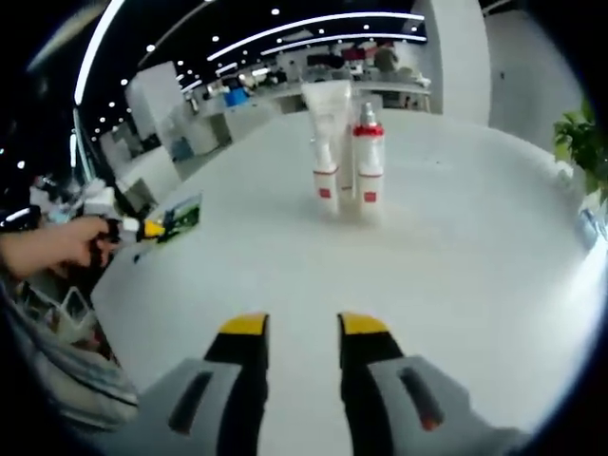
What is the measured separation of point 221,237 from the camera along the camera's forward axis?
30.6cm

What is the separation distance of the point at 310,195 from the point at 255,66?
5.386m

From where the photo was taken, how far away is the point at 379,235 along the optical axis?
248 millimetres

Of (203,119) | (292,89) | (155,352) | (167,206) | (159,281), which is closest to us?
(155,352)

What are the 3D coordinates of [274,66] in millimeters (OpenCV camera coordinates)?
(-752, -4036, 3753)

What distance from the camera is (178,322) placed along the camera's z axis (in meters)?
0.201

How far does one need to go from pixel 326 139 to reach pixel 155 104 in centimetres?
441.3

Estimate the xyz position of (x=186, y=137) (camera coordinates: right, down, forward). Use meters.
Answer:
(-2.110, -1.609, 2.867)

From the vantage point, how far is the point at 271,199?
0.354 m

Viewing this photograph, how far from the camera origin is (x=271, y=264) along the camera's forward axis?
0.815 feet

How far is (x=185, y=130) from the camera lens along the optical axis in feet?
9.082

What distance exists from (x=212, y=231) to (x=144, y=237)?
151 millimetres

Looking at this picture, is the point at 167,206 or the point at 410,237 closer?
the point at 410,237

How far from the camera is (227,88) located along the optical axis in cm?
376.3

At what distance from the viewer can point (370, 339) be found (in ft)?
0.258

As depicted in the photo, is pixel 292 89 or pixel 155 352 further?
pixel 292 89

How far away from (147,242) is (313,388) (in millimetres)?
436

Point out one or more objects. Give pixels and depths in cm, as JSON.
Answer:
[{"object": "white tube", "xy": [328, 142], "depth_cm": 22.0}, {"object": "red-capped bottle", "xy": [369, 160], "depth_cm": 20.2}]
